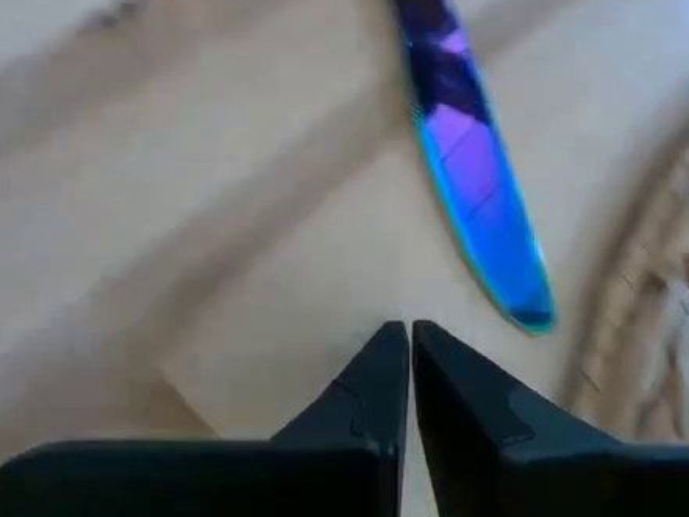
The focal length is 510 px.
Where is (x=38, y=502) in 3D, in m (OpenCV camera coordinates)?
(-0.021, 0.017, 0.035)

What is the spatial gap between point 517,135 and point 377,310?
5.6 centimetres

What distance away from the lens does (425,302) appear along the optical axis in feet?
0.362

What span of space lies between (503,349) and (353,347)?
1.41 inches

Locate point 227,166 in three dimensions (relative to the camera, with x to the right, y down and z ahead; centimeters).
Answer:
(-2.3, -1.8, 10.1)

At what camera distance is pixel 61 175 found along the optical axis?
0.299ft

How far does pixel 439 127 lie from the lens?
116mm

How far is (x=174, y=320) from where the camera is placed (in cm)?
9.4

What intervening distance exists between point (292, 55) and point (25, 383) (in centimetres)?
8.0

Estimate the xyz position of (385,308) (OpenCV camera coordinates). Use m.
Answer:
(0.009, 0.011, 0.107)

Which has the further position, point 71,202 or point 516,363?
point 516,363

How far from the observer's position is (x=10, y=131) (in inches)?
3.53

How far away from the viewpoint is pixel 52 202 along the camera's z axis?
0.090 m

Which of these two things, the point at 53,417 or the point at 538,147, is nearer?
the point at 53,417

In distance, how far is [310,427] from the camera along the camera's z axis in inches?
2.48

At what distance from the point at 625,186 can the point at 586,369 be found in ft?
0.158

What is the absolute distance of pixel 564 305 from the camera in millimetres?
119

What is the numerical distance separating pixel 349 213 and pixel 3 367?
0.226 ft

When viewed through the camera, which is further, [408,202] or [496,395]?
[408,202]

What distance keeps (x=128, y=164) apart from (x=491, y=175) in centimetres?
7.9

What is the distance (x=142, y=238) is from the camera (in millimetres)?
94
